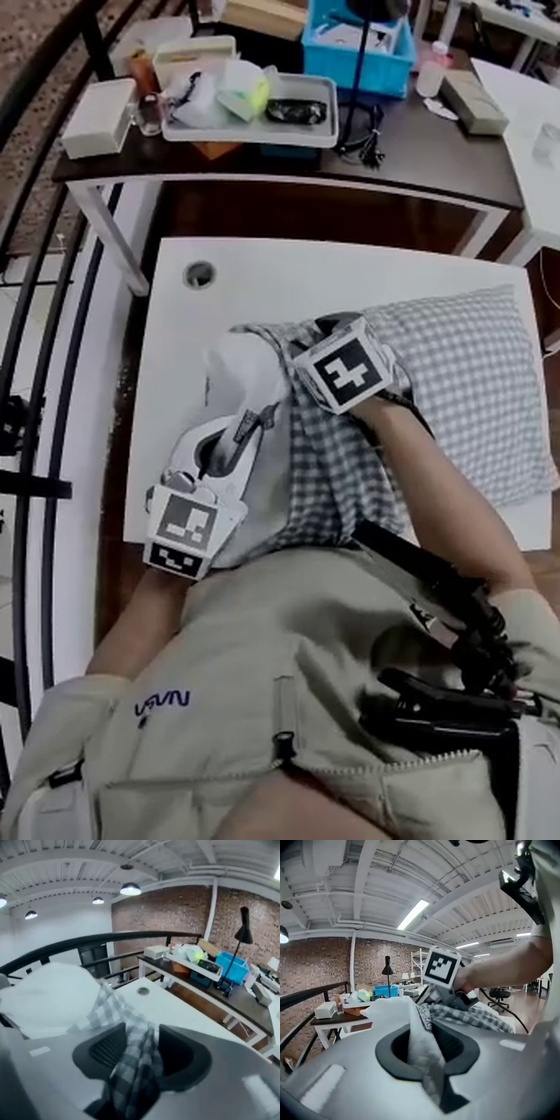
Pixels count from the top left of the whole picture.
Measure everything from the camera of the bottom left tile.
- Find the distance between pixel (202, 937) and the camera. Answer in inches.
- Looks like 79.2in.
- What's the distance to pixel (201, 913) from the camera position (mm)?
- The camera is 1773mm from pixel (201, 913).
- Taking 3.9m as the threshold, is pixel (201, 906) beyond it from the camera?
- No.
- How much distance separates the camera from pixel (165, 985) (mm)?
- Depth: 1653mm.
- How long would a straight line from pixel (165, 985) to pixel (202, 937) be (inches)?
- 70.5in
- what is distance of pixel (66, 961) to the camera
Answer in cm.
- Maybe 464.7cm.
